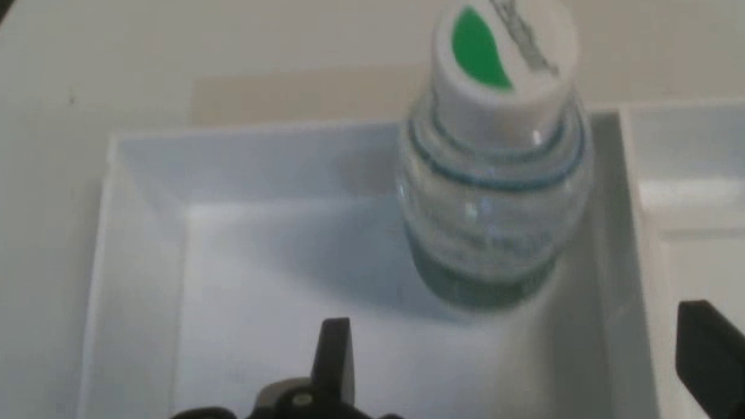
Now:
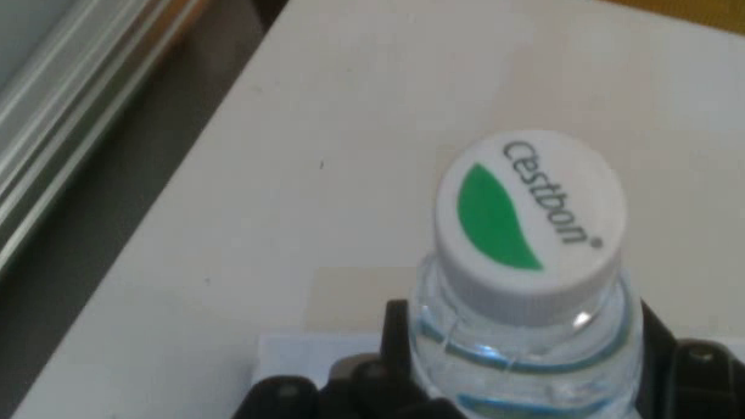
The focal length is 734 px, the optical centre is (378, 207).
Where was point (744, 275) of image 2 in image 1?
[693, 60]
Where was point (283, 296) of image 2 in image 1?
[164, 119]
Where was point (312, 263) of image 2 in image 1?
[197, 79]
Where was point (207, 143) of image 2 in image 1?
out of view
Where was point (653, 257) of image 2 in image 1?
[591, 47]
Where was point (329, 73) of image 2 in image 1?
out of view
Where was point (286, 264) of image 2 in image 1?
[167, 83]
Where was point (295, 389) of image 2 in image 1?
on the gripper
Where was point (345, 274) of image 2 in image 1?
[237, 90]
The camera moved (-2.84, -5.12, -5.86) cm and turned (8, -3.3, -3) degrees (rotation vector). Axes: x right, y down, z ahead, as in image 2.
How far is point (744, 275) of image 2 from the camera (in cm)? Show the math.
In image 1: (693, 60)
Lens distortion: small
With the camera's turn undone = (693, 60) rotated by (-8, 3.3, 3) degrees = (743, 180)
Parallax in y = 180 − 275 = -95 px
Pixels from centre = 180 − 207 = -27 px
Depth = (focal length × move down − pixels from centre × move ahead) ÷ parallax = (734 × (-5.12) − (-27) × (-5.86)) ÷ (-95) = (-3758.08 − 158.22) ÷ (-95) = -3916.3 ÷ (-95) = 41.2 cm
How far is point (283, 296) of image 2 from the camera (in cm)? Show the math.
In image 1: (164, 119)
Lens distortion: small
With the camera's turn undone = (164, 119) rotated by (-8, 3.3, 3) degrees = (213, 213)
Parallax in y = 213 − 296 = -83 px
Pixels from centre = 213 − 207 = 6 px
Depth = (focal length × move down − pixels from centre × move ahead) ÷ parallax = (734 × (-5.12) − 6 × (-5.86)) ÷ (-83) = (-3758.08 − (-35.16)) ÷ (-83) = -3722.92 ÷ (-83) = 44.9 cm
